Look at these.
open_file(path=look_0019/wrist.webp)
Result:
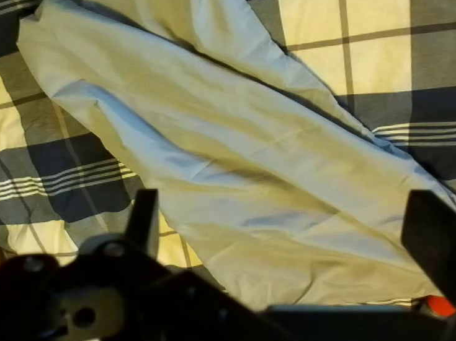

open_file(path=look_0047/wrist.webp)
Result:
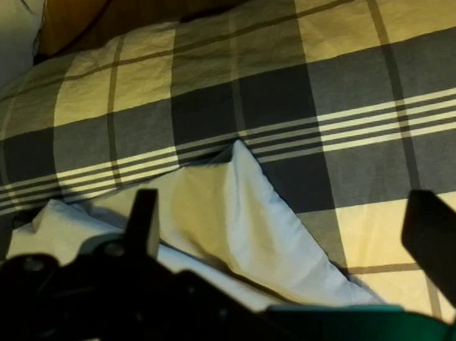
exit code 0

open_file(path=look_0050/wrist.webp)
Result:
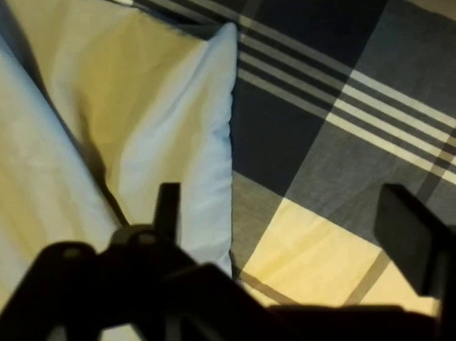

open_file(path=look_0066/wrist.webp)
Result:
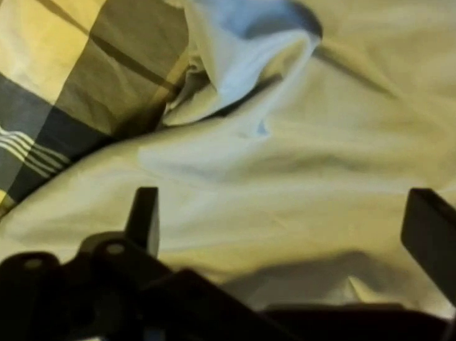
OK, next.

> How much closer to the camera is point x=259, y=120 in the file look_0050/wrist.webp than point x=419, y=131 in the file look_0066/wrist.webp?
5.3 cm
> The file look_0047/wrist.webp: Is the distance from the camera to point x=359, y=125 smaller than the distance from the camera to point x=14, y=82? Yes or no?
yes
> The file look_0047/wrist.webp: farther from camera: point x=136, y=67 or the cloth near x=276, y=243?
point x=136, y=67
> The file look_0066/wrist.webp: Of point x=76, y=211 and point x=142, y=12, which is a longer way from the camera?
point x=76, y=211
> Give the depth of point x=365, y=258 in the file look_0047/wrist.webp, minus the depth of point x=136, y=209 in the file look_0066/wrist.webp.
35.5 cm
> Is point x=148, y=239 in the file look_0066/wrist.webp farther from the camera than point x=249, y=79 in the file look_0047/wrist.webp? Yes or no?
no
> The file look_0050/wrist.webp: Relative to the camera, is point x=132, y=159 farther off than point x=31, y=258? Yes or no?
no
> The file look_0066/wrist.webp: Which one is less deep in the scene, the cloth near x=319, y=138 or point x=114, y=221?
the cloth near x=319, y=138
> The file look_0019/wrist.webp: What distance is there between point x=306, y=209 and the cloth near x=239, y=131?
16.9 cm
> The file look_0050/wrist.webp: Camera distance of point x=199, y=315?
8.7 cm
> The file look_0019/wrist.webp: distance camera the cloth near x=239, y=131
69.0 cm
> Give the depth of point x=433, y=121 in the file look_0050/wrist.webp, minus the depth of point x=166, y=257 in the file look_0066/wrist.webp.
-16.8 cm
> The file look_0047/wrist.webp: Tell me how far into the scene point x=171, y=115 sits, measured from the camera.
51.0 cm
